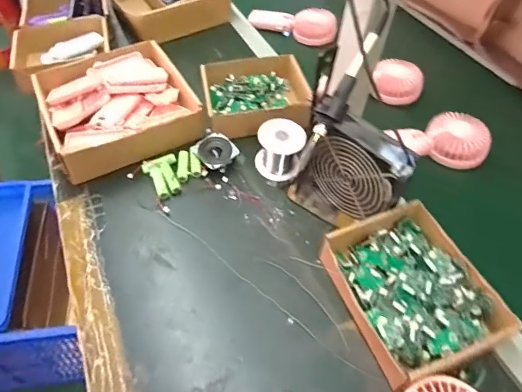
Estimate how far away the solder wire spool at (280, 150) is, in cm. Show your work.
Endpoints: (280, 118), (280, 183)
Actual size ≈ 9.4 cm
Size in pixels = 183 - 118 = 65 px
Focal length ≈ 420 px
Distance = focal length · actual size / size in pixels = 420 · 9.4 / 65 = 60.7 cm
